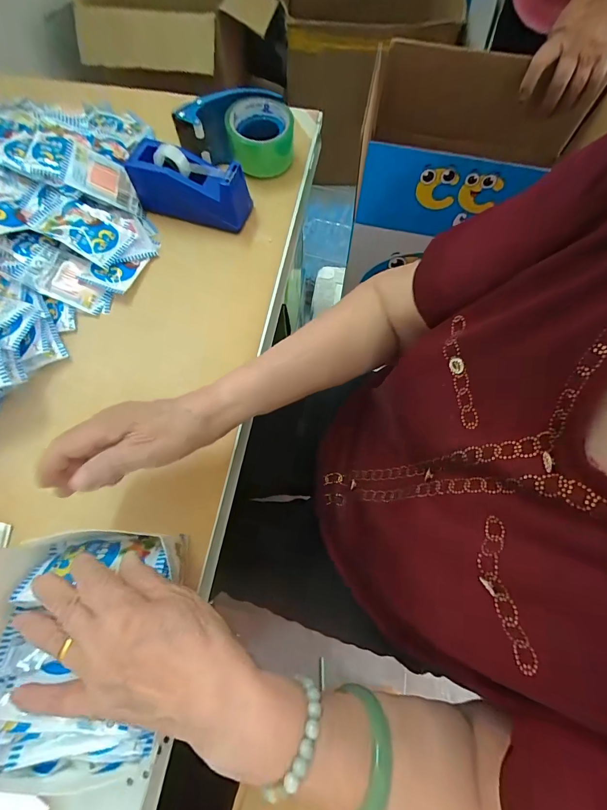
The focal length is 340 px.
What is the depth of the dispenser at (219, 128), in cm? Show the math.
Endpoints: (176, 132), (293, 132)
True size ≈ 16.8 cm
Apparent size = 293 − 176 = 117 px
Depth = focal length × true size / apparent size = 340 × 16.8 / 117 = 48.8 cm
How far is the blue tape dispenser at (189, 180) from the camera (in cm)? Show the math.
Endpoints: (124, 166), (253, 205)
True size ≈ 18.0 cm
Apparent size = √((253 − 124)² + (205 − 166)²) = 135 px
Depth = focal length × true size / apparent size = 340 × 18.0 / 135 = 45.3 cm
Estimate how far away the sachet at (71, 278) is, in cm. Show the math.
Endpoints: (40, 273), (110, 308)
True size ≈ 9.8 cm
Apparent size = √((110 − 40)² + (308 − 273)²) = 78 px
Depth = focal length × true size / apparent size = 340 × 9.8 / 78 = 42.7 cm
